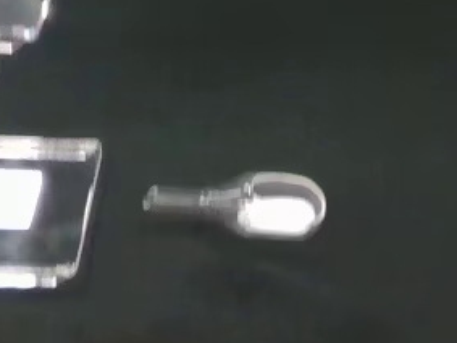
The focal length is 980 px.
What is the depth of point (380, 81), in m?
0.67
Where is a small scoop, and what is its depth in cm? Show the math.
Pixel: (239, 206)
Endpoints: (144, 198), (325, 208)
Span in pixels = √((325 − 144)² + (208 − 198)²) = 181 px
Physical span ≈ 10.7 cm
Distance from the camera = focal length × physical span / span in pixels = 980 × 10.7 / 181 = 57.9 cm
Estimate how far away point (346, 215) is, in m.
0.59
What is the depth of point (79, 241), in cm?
56.1
